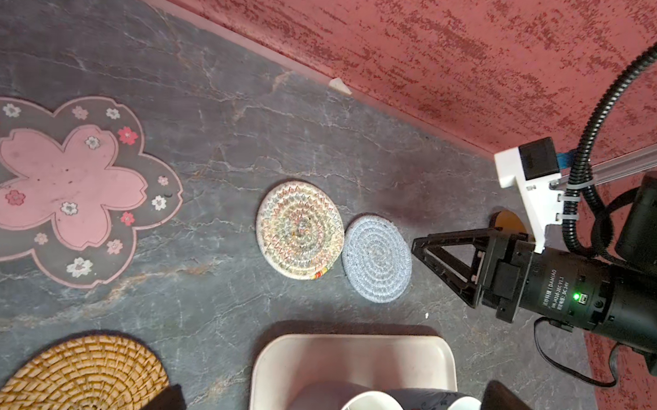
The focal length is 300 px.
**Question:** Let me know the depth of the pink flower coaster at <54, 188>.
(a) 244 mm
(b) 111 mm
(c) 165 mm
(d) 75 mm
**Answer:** a

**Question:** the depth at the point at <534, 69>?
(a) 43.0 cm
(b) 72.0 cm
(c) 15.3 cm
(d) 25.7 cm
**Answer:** a

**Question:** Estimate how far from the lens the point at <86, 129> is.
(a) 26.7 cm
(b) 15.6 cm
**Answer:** a

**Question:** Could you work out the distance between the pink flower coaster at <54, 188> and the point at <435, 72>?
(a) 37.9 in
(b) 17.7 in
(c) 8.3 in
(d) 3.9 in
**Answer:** b

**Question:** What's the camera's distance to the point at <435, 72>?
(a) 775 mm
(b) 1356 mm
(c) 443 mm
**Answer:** c

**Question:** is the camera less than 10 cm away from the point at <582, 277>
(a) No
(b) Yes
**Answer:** a

